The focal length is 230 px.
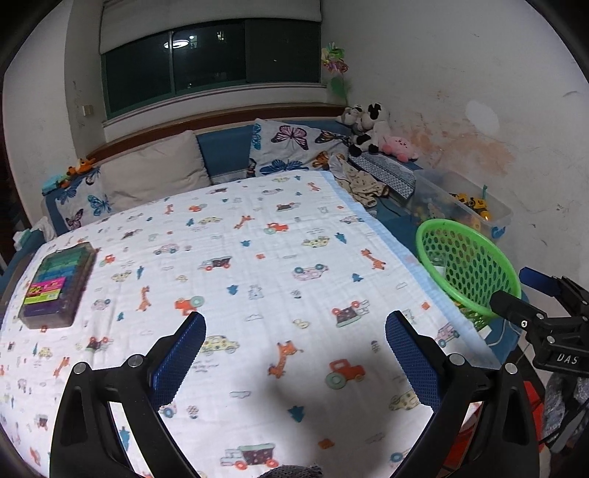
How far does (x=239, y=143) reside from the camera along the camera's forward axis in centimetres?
117.4

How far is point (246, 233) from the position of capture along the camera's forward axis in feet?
1.37

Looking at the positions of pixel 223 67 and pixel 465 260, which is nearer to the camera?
pixel 465 260

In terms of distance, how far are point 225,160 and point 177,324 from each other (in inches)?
44.89

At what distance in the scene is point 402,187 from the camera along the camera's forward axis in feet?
3.33

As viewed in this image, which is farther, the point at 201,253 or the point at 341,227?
the point at 341,227

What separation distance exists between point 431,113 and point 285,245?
3.822 ft

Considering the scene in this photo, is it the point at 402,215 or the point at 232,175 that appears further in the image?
the point at 232,175

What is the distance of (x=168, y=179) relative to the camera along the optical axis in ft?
3.28

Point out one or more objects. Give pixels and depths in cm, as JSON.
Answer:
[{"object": "printed cloth", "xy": [258, 257], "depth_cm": 36.6}]

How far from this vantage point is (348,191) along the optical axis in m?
1.13

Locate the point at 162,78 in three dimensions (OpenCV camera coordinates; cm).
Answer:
(-114.3, -149.7, 129.0)

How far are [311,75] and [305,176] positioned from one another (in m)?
1.82

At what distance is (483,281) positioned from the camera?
1.313ft

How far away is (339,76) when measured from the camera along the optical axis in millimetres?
1298

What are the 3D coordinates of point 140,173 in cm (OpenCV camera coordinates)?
(-79.4, -39.8, 92.9)

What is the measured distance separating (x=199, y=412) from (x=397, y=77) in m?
1.65

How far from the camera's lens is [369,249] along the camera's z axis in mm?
377
